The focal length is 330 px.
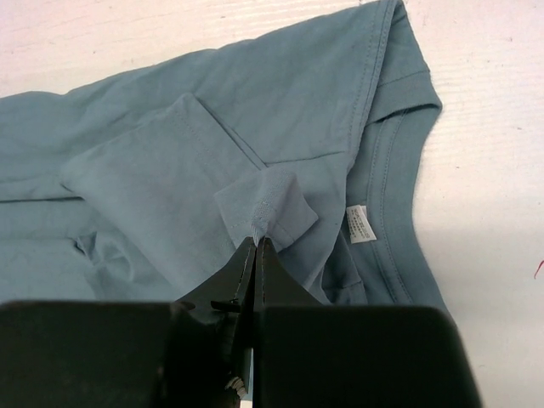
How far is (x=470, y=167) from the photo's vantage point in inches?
8.05

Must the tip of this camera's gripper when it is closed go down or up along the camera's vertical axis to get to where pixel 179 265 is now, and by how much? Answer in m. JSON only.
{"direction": "down", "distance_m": 0.022}

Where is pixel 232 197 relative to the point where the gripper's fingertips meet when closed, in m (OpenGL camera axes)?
(-0.015, 0.023, -0.027)

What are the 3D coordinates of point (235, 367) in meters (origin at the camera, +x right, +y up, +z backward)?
(-0.007, -0.030, -0.062)

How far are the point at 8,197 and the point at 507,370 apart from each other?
1.353 feet

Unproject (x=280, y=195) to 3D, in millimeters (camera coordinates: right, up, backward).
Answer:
(4, 7, -164)

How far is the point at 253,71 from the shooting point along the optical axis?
23.4 cm

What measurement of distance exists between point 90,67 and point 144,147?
0.09 m

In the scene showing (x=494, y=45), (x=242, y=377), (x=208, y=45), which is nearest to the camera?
(x=242, y=377)

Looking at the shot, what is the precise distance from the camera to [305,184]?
0.728 feet

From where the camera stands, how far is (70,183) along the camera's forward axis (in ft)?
0.85

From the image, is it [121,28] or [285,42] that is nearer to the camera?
[285,42]

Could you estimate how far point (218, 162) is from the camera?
24.2 cm

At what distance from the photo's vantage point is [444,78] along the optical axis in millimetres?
204

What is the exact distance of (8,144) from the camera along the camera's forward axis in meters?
0.29

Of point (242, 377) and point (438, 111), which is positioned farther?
point (438, 111)

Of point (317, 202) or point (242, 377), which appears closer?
point (242, 377)

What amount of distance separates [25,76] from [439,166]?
0.34 meters

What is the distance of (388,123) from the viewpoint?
0.691ft

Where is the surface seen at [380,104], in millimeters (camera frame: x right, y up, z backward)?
(68, 66, -209)

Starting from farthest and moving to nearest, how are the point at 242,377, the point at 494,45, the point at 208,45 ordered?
the point at 208,45
the point at 494,45
the point at 242,377

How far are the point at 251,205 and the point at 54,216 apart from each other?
221 millimetres

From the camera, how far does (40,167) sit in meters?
0.29

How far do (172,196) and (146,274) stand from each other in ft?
0.21

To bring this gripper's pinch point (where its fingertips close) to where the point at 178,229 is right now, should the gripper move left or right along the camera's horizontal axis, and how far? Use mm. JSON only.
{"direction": "left", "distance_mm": 61}

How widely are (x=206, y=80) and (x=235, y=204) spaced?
120mm

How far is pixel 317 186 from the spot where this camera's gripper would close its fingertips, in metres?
0.09
